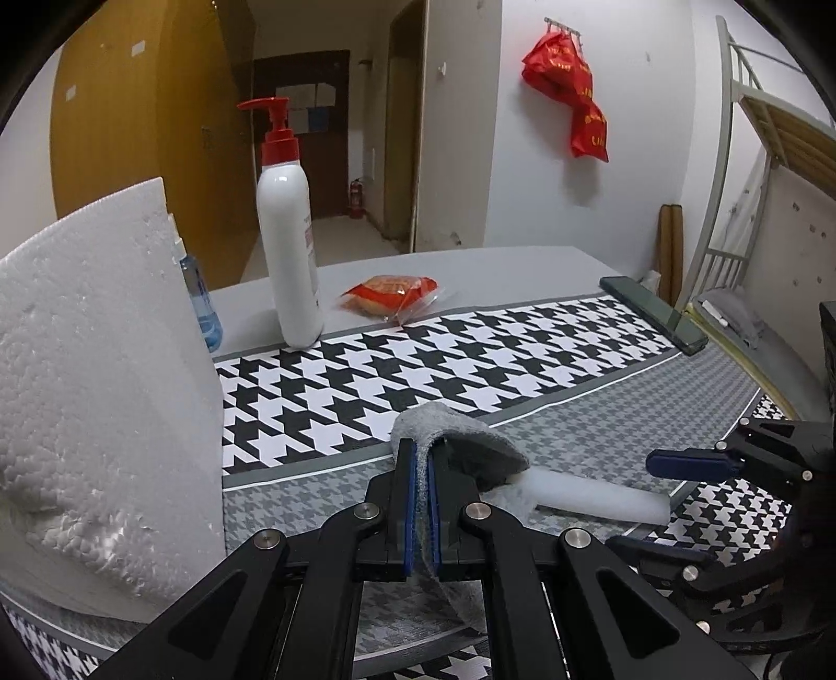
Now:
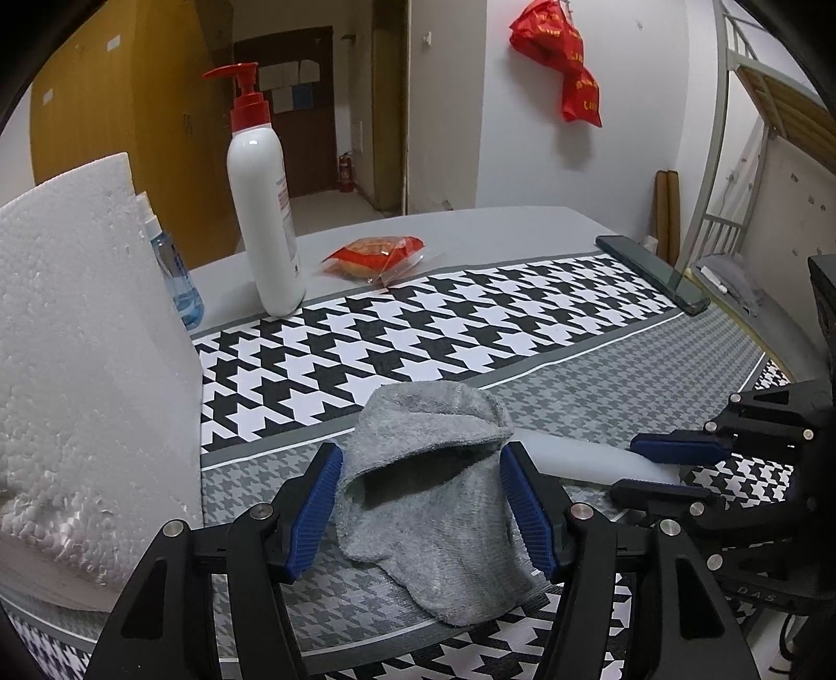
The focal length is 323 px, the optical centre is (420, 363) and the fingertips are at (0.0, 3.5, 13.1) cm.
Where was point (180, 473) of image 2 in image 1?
[206, 492]
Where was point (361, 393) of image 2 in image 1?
[379, 427]
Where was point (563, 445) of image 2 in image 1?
[563, 480]
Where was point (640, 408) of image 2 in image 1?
[635, 445]
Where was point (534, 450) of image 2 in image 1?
[537, 484]
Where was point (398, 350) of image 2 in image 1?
[412, 388]
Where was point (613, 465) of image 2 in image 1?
[607, 499]
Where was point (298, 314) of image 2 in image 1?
[316, 347]
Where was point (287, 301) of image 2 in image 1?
[307, 334]
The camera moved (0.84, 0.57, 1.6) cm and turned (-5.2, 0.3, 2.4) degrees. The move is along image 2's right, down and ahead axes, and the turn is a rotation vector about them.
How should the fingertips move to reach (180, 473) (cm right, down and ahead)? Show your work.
In image 1: (206, 492)
Lens distortion: too large to triangulate
Depth ≈ 11.5 cm
Right of the camera ≈ -11.4 cm
Down from the camera ≈ 5.2 cm
Offset = (right, down, depth) − fingertips = (-11.4, 5.2, 11.5) − (0.0, 3.5, 13.1) = (-11.4, 1.7, -1.6) cm
Would the fingertips close on that exact spot? no
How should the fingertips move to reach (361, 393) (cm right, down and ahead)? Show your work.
In image 1: (379, 427)
Lens distortion: small
Without the rotation = (379, 427) rotated by (5.2, -0.3, -2.4) degrees = (380, 399)
Shift in x = 380 − 361 = 19 px
Pixels from centre = 380 − 420 = -40 px
Depth = (focal length × move right − pixels from centre × move ahead) ÷ shift = (323 × 0.84 − (-40) × 1.6) ÷ 19 = (271.32 − (-64)) ÷ 19 = 335.32 ÷ 19 = 17.6 cm
Right of the camera = (x − centre x) × depth ÷ focal length = (361 − 420) × 17.6 ÷ 323 = -3.2 cm
Down from the camera = (y − centre y) × depth ÷ focal length = (393 − 363) × 17.6 ÷ 323 = 1.6 cm
Offset = (right, down, depth) − fingertips = (-3.2, 1.6, 17.6) − (0.0, 3.5, 13.1) = (-3.2, -1.9, 4.5) cm
Would the fingertips close on that exact spot? no
